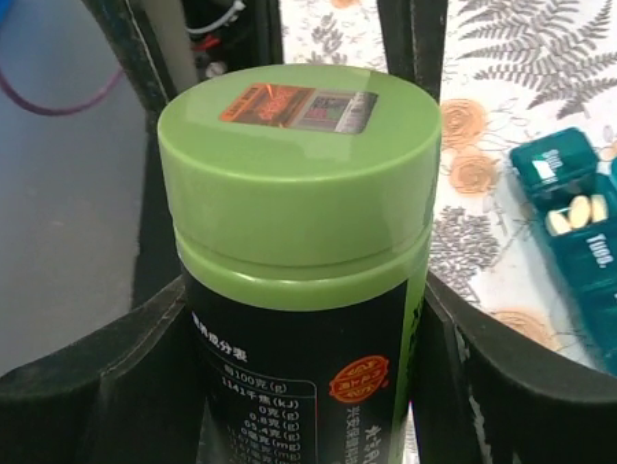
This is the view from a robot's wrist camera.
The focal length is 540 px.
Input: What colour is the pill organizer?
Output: The pill organizer is teal.
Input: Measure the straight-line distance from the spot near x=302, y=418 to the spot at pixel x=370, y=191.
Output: 5 centimeters
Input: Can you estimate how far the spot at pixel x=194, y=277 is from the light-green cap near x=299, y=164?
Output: 3 centimeters
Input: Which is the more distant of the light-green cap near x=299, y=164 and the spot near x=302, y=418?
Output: the spot near x=302, y=418
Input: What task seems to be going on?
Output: The gripper seems to be holding or moving a capped container above a patterned surface.
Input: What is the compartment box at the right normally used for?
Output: It is normally used for sorting pills by day.
